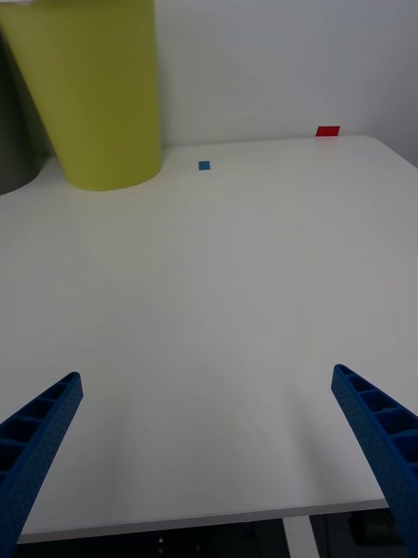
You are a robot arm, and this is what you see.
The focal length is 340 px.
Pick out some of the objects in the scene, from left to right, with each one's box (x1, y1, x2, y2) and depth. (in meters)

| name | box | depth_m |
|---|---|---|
| yellow bucket | [0, 0, 161, 190] | 0.361 |
| blue square sticker | [199, 160, 211, 171] | 0.536 |
| red tape piece | [316, 126, 340, 137] | 0.586 |

